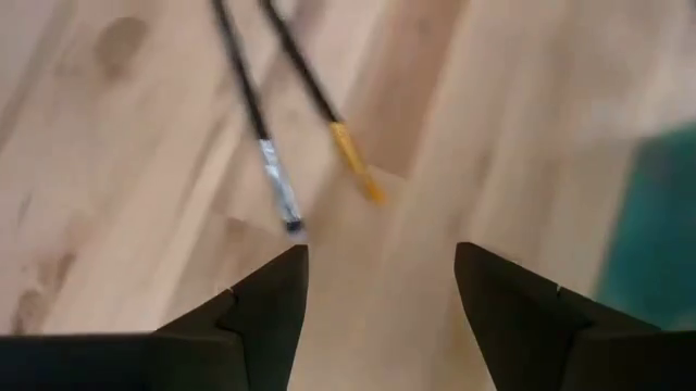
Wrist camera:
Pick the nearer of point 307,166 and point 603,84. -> point 307,166
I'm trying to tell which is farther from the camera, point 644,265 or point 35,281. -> point 644,265
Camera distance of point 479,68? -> 20.1 centimeters
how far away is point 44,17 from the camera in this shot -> 15.8 centimeters
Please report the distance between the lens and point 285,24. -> 18.1 centimeters
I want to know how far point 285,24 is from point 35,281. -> 16.6 centimeters
